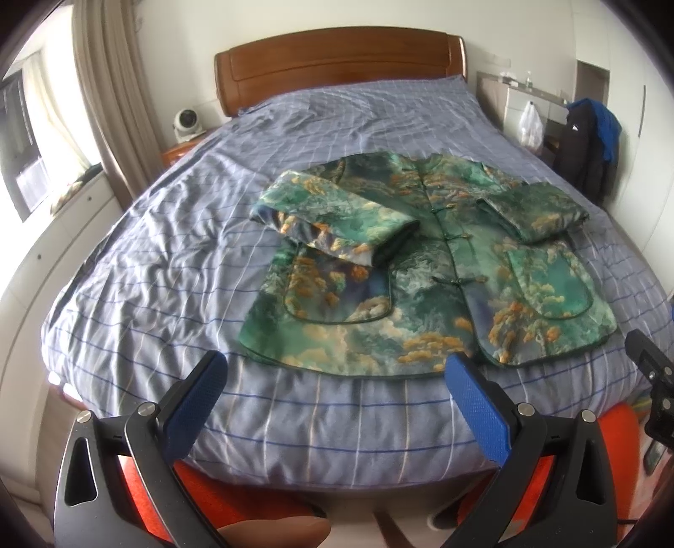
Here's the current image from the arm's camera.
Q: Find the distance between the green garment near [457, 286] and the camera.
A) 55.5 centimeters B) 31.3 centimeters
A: B
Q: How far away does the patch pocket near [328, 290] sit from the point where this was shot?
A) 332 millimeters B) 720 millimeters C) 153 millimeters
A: A
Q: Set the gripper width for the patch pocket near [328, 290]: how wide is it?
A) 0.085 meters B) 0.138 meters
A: B
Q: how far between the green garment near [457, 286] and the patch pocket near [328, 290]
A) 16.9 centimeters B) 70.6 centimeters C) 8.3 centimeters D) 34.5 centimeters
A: A
